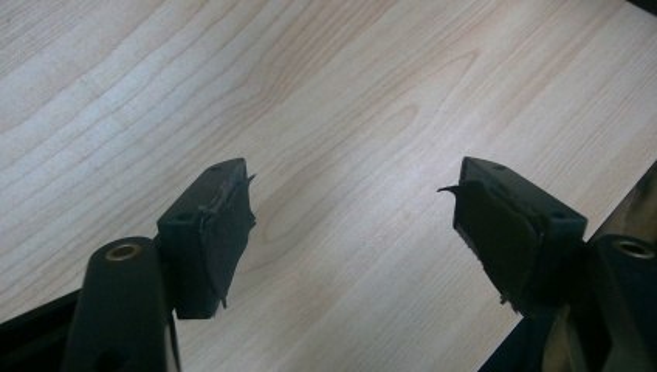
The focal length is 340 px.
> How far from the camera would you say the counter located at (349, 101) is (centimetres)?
17.2 cm
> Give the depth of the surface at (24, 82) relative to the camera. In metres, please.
0.147 m
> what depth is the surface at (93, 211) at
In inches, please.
5.9 in
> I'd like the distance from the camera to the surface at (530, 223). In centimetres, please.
7.4 cm
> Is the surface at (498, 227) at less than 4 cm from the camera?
no
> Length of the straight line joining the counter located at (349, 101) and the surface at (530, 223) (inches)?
4.6 in
